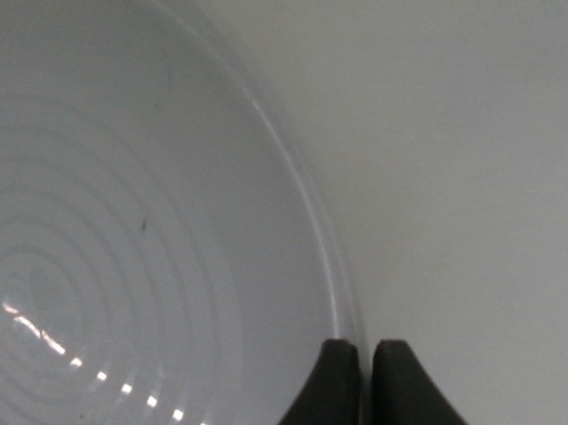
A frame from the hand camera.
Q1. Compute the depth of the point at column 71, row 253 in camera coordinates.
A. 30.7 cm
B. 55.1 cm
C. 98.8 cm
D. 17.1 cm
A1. D

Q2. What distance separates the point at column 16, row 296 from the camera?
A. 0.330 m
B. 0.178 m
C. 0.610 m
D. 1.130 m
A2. B

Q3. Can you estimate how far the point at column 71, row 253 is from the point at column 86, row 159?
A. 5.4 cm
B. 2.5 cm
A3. B

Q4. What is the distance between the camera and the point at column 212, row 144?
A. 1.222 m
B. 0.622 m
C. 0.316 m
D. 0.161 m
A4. D

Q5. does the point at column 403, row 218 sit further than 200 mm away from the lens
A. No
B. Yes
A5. A

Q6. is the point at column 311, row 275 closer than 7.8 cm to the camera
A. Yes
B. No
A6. B

